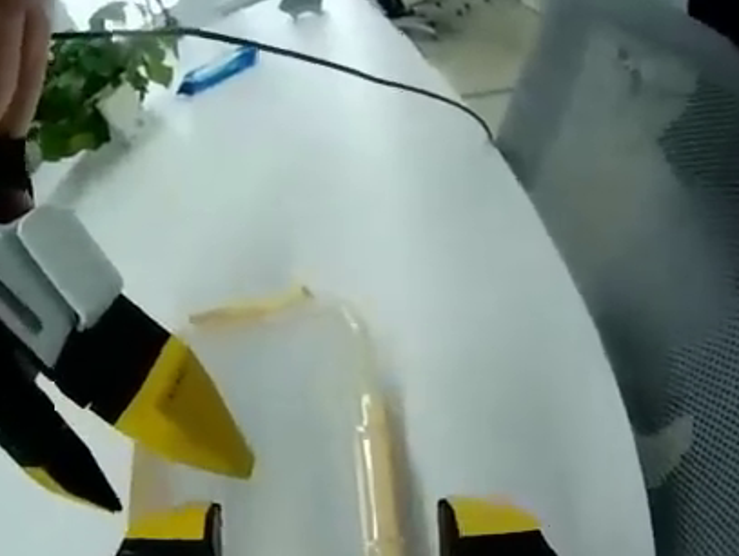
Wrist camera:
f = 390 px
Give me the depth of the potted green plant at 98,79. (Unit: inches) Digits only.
18.6

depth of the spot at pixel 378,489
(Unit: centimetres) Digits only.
17.8

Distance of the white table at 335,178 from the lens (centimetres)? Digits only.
34.4

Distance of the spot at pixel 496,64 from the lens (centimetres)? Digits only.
200.0

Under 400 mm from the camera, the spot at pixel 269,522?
Yes

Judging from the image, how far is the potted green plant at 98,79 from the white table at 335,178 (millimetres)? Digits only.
512

